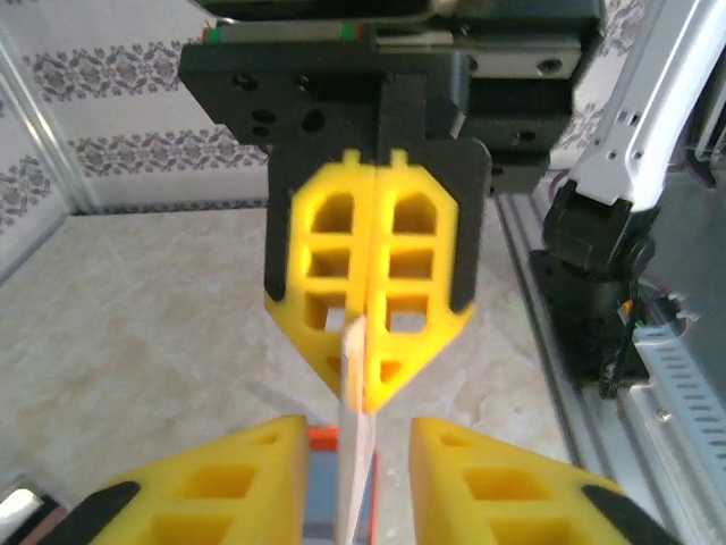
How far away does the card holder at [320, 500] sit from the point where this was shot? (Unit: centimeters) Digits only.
34.5
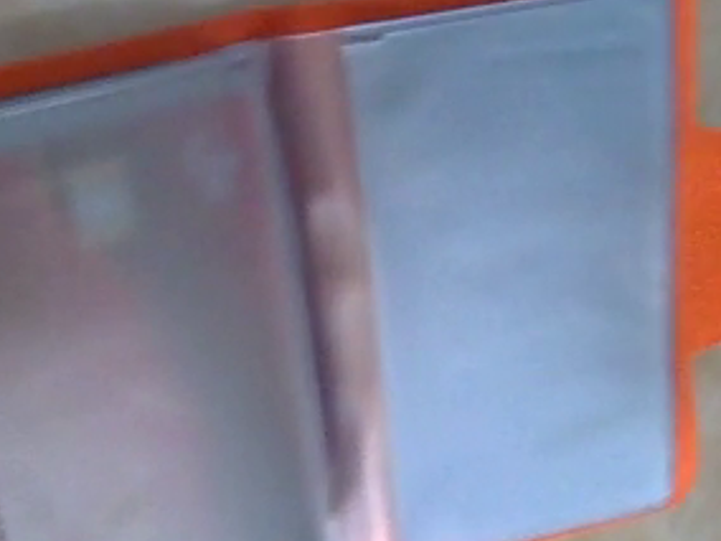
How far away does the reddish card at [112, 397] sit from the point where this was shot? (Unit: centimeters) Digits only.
13.3
